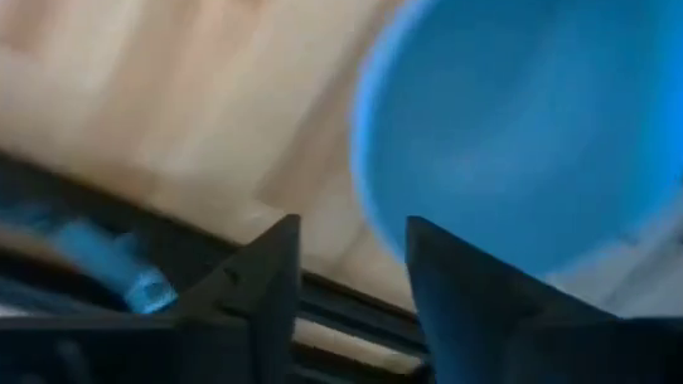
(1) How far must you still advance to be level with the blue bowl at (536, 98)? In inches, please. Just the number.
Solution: 5.4
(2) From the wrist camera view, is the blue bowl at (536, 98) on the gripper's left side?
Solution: no
